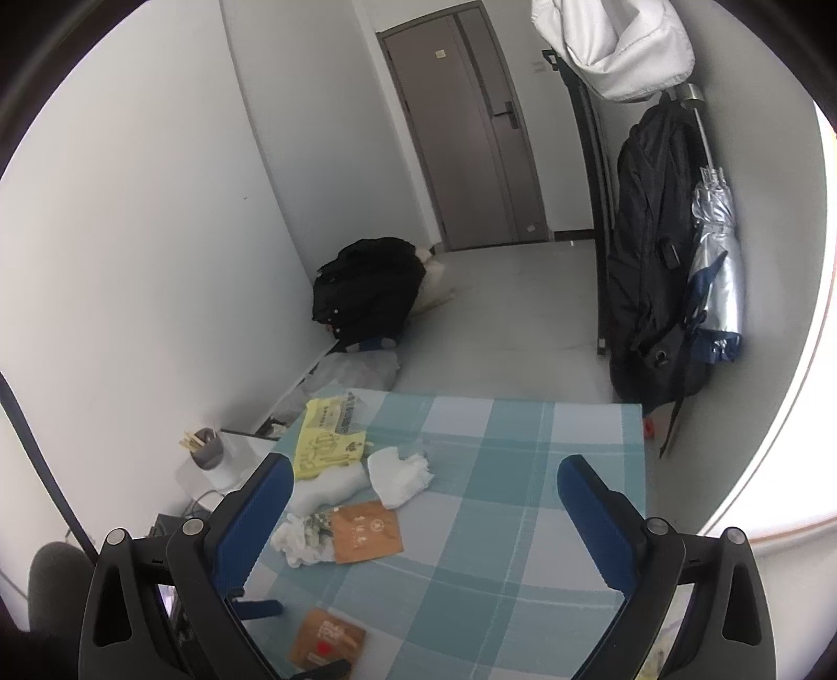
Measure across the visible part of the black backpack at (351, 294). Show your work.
True span: about 43.7 cm
Edges: (313, 301), (420, 282)
Apparent span = sqrt((420 - 313)^2 + (301 - 282)^2) = 109 px
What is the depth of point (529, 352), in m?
1.145
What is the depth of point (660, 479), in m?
0.553
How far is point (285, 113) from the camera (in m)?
1.063
